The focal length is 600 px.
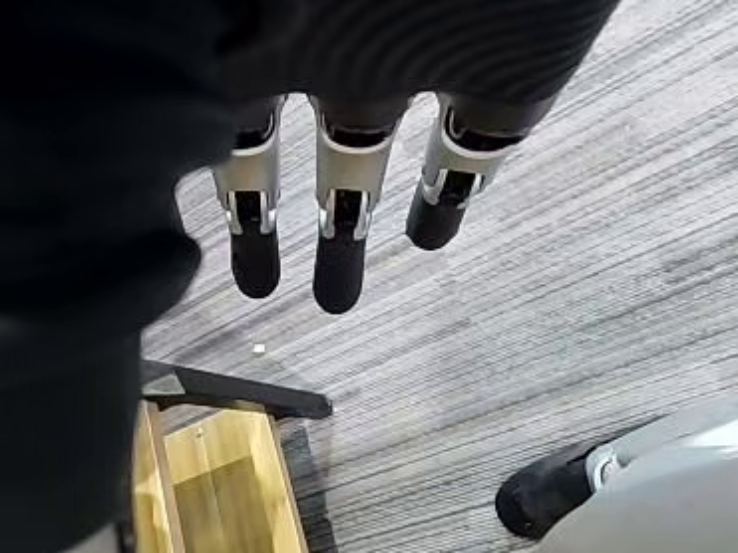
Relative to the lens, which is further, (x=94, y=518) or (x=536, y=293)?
(x=536, y=293)

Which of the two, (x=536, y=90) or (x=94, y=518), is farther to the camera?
(x=536, y=90)

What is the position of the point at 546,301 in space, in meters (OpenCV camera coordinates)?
(0.166, 0.024, 0.595)

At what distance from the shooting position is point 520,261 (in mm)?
614

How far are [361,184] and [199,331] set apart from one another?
0.669 m

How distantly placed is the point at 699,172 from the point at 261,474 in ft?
1.589

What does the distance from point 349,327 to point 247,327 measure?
142mm

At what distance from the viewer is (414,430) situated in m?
0.617

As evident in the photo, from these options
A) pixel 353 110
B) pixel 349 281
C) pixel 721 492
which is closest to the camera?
pixel 353 110

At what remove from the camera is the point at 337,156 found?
0.130m

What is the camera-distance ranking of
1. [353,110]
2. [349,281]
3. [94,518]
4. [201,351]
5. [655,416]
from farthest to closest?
[201,351], [655,416], [349,281], [353,110], [94,518]

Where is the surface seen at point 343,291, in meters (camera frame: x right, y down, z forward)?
(-0.008, 0.005, 0.189)

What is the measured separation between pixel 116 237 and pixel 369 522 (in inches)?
24.64

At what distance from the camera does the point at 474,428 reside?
59.3cm

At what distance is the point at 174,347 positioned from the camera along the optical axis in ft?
2.569

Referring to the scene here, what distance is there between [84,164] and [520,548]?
1.940ft

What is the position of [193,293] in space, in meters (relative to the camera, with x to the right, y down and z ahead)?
(-0.236, 0.022, 0.786)

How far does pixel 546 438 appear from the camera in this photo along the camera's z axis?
565 mm

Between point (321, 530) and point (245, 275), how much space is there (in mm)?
546

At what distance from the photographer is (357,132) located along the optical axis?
0.118 metres

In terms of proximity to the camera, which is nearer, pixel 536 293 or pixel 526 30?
pixel 526 30

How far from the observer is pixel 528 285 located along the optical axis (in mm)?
606

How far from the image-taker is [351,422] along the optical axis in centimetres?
65.0
